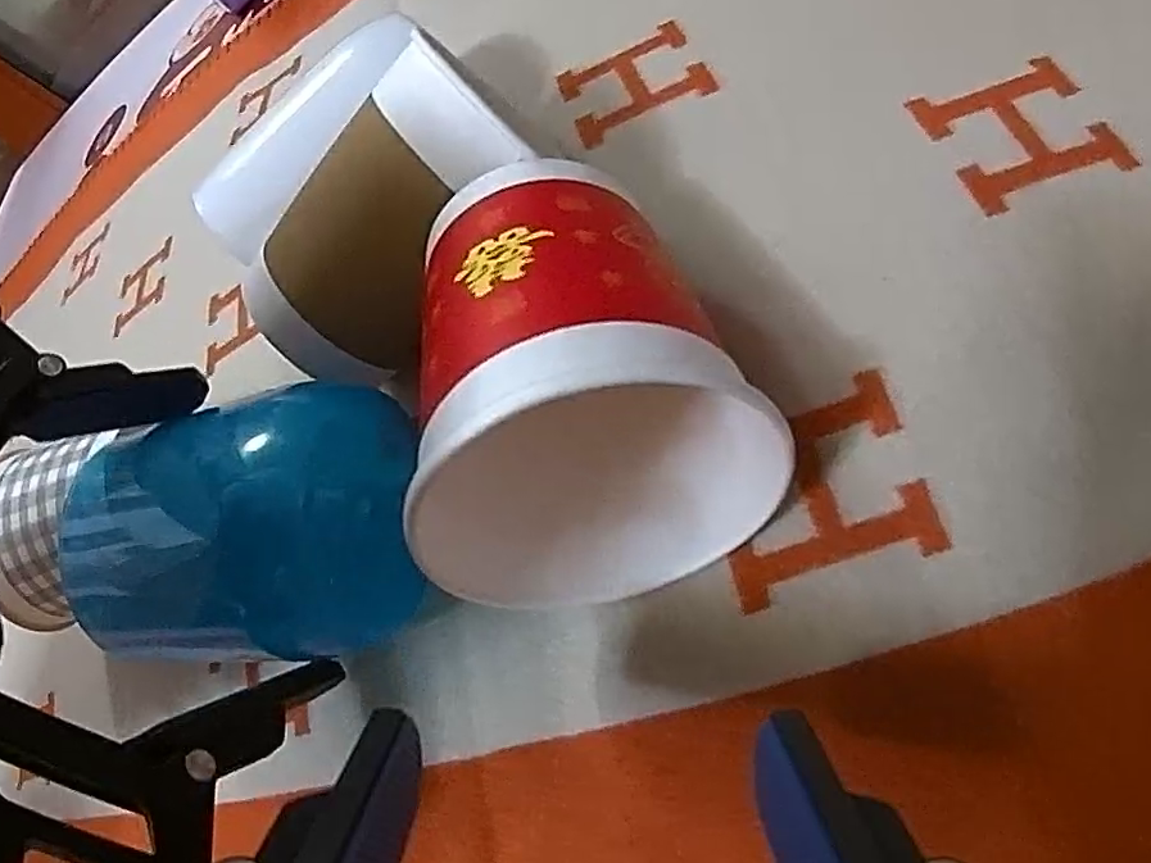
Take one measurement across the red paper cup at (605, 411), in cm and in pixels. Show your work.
Actual size ~ 8.6 cm
Endpoints: (589, 603), (624, 196)
Size in the image = sqrt((624 - 589)**2 + (603 - 196)**2) = 409 px
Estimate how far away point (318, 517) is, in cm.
16.3
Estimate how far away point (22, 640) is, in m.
0.314
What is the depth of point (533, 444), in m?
0.124
